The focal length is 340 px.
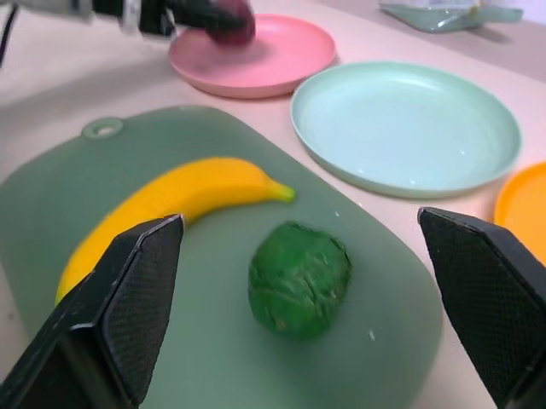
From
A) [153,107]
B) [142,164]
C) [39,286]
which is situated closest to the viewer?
[39,286]

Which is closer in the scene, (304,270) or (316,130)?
(304,270)

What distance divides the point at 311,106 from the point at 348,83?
0.06 meters

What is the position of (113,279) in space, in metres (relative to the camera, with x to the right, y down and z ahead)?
(-0.029, 0.014, 0.062)

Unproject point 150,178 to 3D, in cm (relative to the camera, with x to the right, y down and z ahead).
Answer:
(-9.7, -2.1, 27.5)

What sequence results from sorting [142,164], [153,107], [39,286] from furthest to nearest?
[153,107], [142,164], [39,286]

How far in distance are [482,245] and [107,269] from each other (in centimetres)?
7.8

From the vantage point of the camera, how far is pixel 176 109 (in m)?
0.35

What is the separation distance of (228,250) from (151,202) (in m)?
0.06

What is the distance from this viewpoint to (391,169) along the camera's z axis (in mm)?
279

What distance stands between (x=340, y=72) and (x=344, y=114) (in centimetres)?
6.2

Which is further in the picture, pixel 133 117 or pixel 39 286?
pixel 133 117

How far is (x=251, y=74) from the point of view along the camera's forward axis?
400 millimetres

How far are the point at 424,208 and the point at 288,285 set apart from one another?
0.08 meters

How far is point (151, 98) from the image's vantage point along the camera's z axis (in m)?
0.37

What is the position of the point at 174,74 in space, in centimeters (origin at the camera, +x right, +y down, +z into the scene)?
(-11.4, -15.8, 40.6)

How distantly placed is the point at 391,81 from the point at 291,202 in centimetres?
20.6

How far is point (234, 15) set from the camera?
1.131ft

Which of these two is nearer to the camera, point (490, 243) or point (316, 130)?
point (490, 243)

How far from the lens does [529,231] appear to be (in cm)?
22.5

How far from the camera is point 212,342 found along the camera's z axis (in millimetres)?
184

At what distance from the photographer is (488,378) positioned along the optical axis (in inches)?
2.74

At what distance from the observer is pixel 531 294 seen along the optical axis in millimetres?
59
